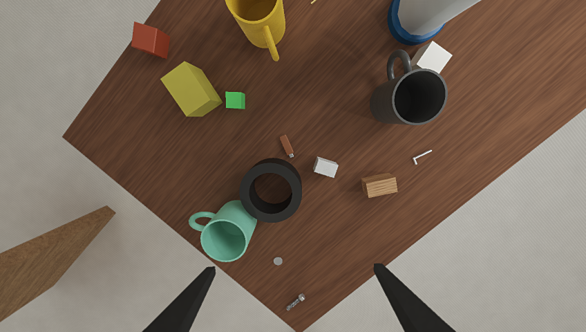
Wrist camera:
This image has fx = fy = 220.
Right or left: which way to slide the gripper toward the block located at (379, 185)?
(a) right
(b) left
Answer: a
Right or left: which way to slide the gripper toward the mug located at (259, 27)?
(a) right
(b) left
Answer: b
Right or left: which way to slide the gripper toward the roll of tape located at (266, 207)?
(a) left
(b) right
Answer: a
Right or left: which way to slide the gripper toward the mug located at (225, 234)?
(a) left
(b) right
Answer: a
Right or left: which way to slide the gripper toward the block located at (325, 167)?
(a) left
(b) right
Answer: b
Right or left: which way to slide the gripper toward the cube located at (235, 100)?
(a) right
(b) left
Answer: b
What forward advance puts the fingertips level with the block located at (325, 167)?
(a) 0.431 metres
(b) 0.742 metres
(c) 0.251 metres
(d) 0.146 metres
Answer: c
